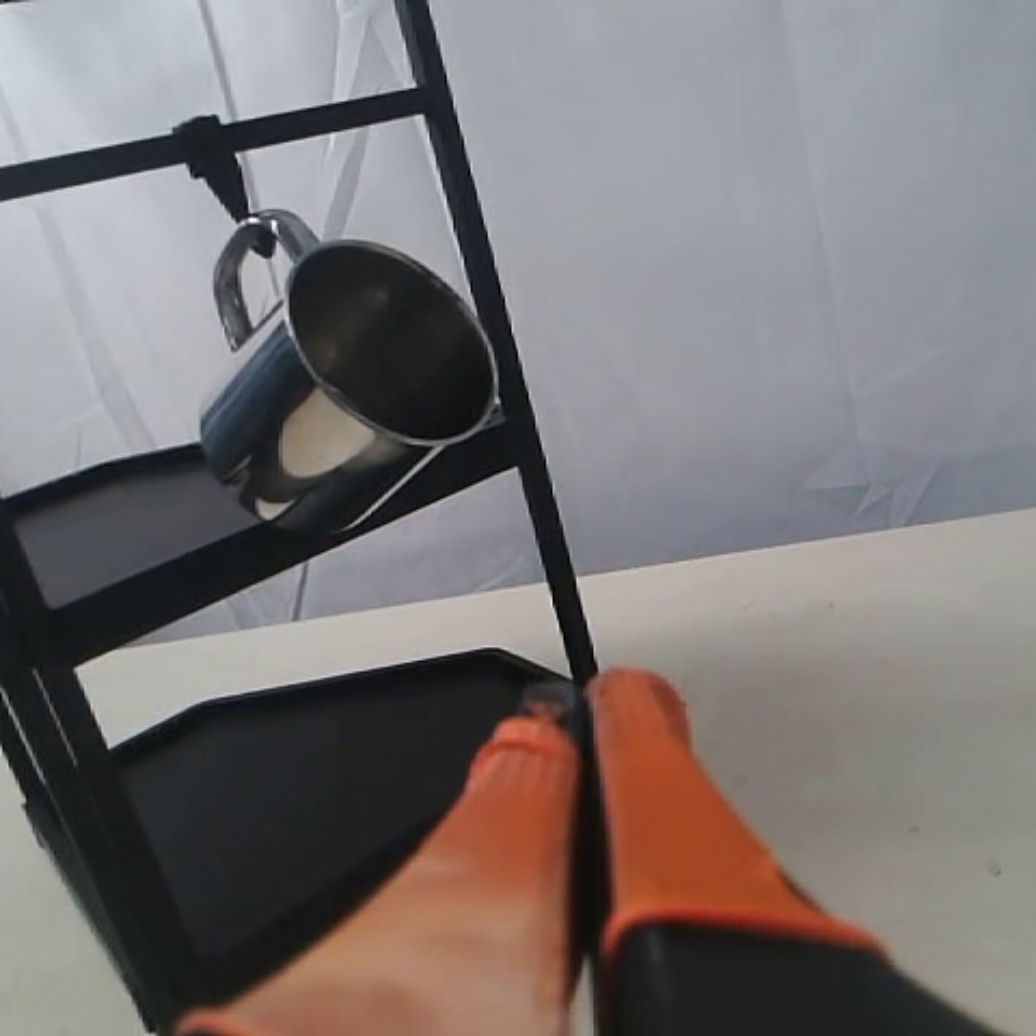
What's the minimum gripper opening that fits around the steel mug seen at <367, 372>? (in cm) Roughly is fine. About 9 cm.
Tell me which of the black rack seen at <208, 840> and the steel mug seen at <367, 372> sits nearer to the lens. The steel mug is closest.
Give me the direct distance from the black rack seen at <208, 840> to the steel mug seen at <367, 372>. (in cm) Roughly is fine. Best guess: 30 cm.
